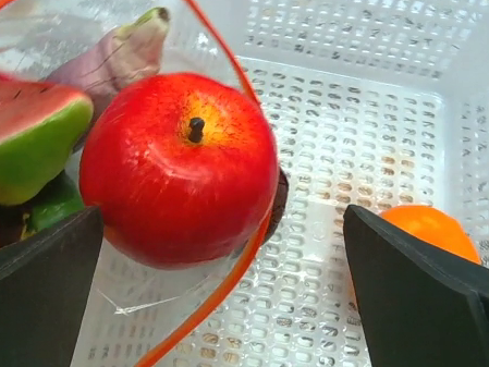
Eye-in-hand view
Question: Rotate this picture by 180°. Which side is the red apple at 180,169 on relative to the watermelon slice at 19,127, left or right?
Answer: left

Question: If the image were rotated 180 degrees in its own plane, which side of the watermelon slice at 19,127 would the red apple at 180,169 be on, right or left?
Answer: left

